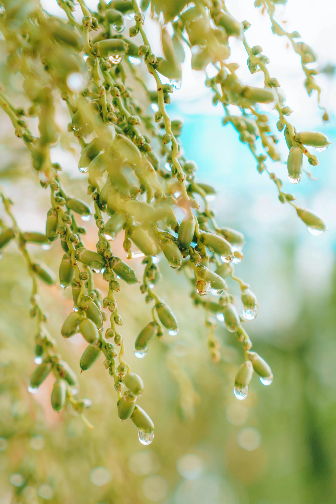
From the image, the width of the green flower bud at (143, 425) is estimated at 0.5 centimeters.
The real-world width of the elongated seed pod at (294, 163) is close to 0.5 centimeters.
The picture puts the elongated seed pod at (294, 163) at a depth of 17.7 centimeters.
The camera sees the green flower bud at (143, 425) at a depth of 17.8 centimeters.
